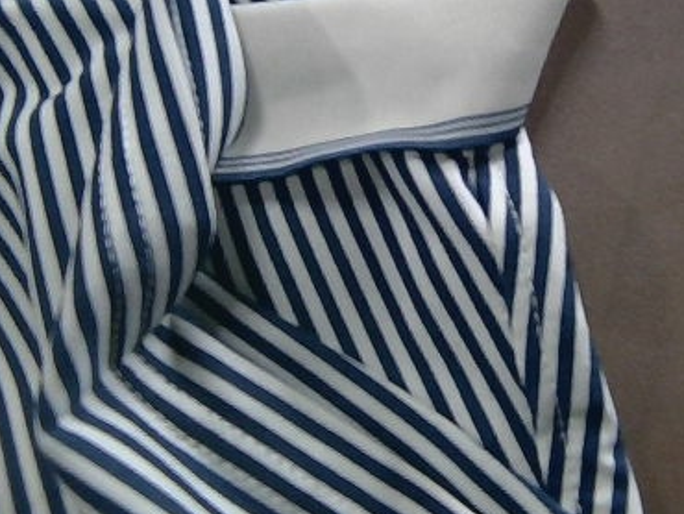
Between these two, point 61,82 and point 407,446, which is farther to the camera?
point 61,82

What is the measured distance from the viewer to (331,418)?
0.560 ft

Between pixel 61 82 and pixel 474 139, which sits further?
pixel 61 82

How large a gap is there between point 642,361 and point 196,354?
0.290ft

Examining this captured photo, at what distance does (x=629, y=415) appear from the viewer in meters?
0.161

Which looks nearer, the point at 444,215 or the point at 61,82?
the point at 444,215

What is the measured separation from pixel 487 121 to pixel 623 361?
0.054 metres

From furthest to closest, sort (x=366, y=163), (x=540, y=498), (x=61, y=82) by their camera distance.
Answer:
1. (x=61, y=82)
2. (x=366, y=163)
3. (x=540, y=498)

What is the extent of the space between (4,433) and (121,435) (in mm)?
34

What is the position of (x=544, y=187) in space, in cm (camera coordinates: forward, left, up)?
(16.4, -4.0, 1.4)

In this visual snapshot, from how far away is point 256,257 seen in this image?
18.2 centimetres

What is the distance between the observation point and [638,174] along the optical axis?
6.59 inches

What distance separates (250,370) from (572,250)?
2.71 inches

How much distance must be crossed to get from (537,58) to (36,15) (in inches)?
4.52

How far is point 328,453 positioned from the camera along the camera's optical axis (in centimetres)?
16.9

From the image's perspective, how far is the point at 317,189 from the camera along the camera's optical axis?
0.182 meters

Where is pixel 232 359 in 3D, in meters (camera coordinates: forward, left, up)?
(0.177, 0.022, -0.021)

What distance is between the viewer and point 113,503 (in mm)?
167

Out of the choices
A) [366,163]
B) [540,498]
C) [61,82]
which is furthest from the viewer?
[61,82]

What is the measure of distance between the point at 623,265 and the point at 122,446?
10.3 cm

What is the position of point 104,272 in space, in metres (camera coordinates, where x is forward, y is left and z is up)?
(0.172, 0.046, -0.003)

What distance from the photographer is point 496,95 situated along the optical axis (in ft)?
0.550

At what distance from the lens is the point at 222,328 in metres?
0.180
